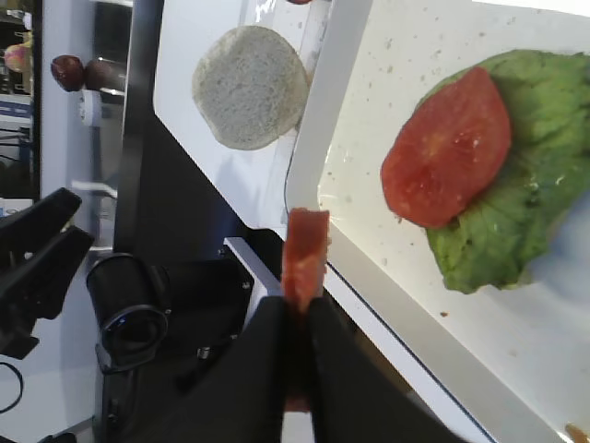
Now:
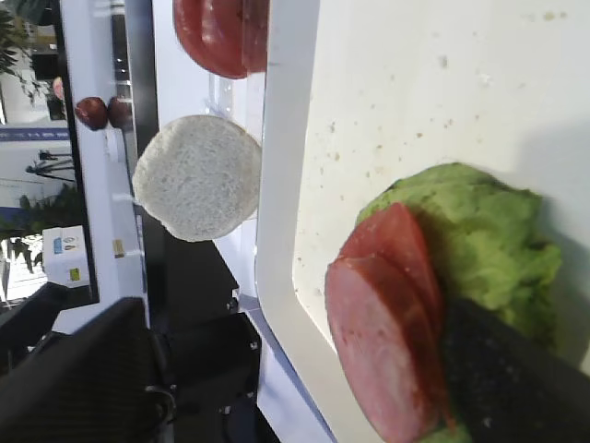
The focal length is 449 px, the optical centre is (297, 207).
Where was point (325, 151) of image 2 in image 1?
[377, 67]
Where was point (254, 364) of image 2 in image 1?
[243, 304]
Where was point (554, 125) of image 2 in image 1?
out of view
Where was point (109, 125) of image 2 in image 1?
[84, 88]
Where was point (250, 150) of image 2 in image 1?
[296, 71]
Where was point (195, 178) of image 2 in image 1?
[246, 86]
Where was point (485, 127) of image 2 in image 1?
[545, 18]
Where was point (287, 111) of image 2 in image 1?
[345, 30]
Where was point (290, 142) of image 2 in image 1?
[342, 60]
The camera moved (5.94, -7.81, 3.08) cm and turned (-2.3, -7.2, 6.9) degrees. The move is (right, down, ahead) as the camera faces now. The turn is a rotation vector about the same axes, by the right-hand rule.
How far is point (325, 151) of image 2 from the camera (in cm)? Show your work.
Match in image 1: (377, 67)
Lens distortion: small
With the camera's turn undone = (377, 67) rotated by (2.3, 7.2, -6.9) degrees = (419, 30)
Shift in y = 30 - 151 = -121 px
Pixels from centre = 30 - 207 = -177 px
Depth = (focal length × move down - pixels from centre × move ahead) / shift = (449 × (-7.81) - (-177) × 3.08) / (-121) = (-3506.69 - (-545.16)) / (-121) = -2961.53 / (-121) = 24.5 cm
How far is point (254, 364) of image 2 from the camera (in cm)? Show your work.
Match in image 1: (243, 304)
Lens distortion: small
With the camera's turn undone = (243, 304) rotated by (2.3, 7.2, -6.9) degrees = (311, 287)
Shift in y = 287 - 364 = -77 px
Pixels from centre = 287 - 207 = 80 px
Depth = (focal length × move down - pixels from centre × move ahead) / shift = (449 × (-7.81) - 80 × 3.08) / (-77) = (-3506.69 - 246.4) / (-77) = -3753.09 / (-77) = 48.7 cm
